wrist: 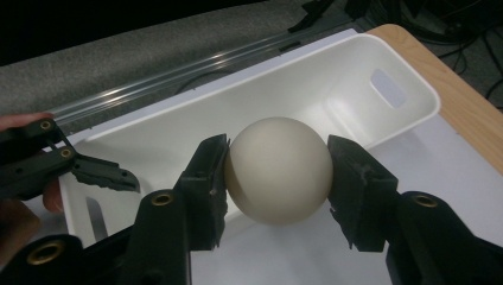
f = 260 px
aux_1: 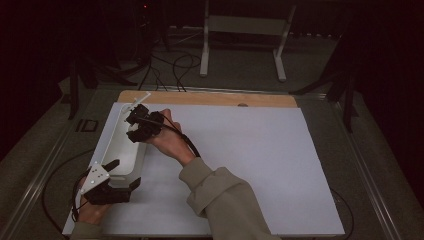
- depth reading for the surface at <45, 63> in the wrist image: 1199 millimetres.
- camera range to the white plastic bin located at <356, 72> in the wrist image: 264 millimetres.
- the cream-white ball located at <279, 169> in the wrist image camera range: 84 millimetres.
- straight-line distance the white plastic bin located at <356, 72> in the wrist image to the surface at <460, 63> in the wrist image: 1304 millimetres.
